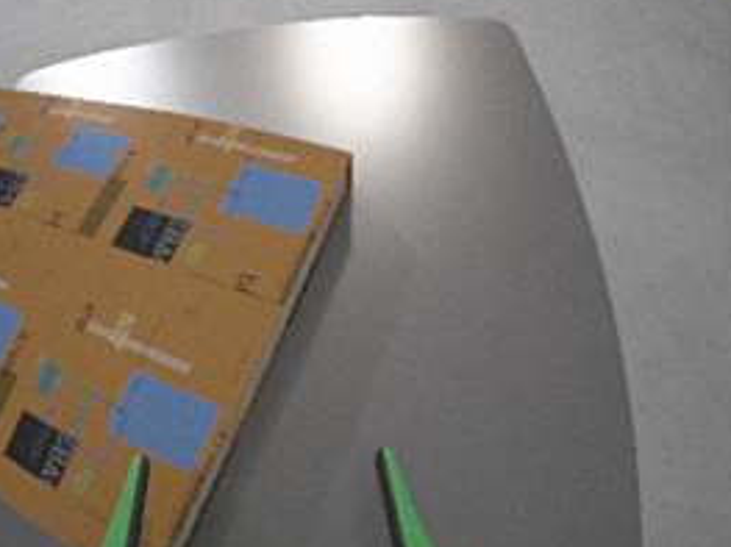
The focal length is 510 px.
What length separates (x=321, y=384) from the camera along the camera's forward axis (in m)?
0.162

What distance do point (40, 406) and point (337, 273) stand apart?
112 millimetres

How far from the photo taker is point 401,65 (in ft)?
0.747

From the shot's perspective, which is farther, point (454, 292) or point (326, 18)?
point (326, 18)

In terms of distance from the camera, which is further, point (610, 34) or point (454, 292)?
point (610, 34)

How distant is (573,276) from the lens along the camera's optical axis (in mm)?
182

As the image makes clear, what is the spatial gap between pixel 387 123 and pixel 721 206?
0.163 metres

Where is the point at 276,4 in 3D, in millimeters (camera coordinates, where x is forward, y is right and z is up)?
(252, -42, 150)

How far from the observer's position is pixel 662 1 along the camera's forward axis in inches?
10.85

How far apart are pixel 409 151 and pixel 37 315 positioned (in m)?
0.156

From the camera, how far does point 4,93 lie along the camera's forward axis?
200mm

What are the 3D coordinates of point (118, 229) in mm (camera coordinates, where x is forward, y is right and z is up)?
(164, -86, 17)

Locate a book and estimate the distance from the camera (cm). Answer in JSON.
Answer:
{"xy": [84, 301], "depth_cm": 15.1}

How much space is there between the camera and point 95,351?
5.66 inches

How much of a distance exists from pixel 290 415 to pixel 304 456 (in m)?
0.014

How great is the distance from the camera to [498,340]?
17.1 centimetres

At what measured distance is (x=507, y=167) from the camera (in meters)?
0.203
